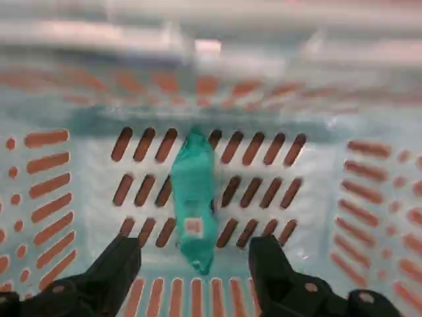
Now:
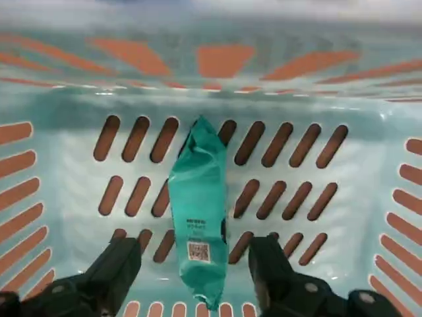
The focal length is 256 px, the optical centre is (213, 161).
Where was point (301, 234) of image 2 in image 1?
[276, 220]
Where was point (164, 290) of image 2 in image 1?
[165, 270]
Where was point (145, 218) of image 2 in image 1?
[150, 208]
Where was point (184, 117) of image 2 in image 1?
[181, 127]
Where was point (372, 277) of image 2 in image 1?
[332, 253]
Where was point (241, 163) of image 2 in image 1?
[225, 163]
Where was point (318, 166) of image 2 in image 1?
[285, 165]
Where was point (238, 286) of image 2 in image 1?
[226, 266]
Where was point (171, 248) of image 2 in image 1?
[170, 234]
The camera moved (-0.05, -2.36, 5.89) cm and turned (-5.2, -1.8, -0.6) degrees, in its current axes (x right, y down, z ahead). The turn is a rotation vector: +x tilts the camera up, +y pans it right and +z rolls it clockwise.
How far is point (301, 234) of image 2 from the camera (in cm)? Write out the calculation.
Same point in image 1: (276, 220)
Lens distortion: small
Without the rotation = (276, 220) rotated by (5.2, 1.8, 0.6) degrees = (283, 197)
Disparity in y = 197 − 234 = -37 px
Pixels from centre = 197 − 161 = 36 px
Depth = (focal length × move down − pixels from centre × move ahead) ÷ disparity = (256 × (-2.36) − 36 × 5.89) ÷ (-37) = (-604.16 − 212.04) ÷ (-37) = -816.2 ÷ (-37) = 22.1 cm
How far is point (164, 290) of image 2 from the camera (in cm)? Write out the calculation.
Same point in image 1: (165, 270)
Lens distortion: small
Without the rotation = (165, 270) rotated by (5.2, 1.8, 0.6) degrees = (174, 243)
Disparity in y = 243 − 290 = -47 px
Pixels from centre = 243 − 161 = 82 px
Depth = (focal length × move down − pixels from centre × move ahead) ÷ disparity = (256 × (-2.36) − 82 × 5.89) ÷ (-47) = (-604.16 − 482.98) ÷ (-47) = -1087.14 ÷ (-47) = 23.1 cm
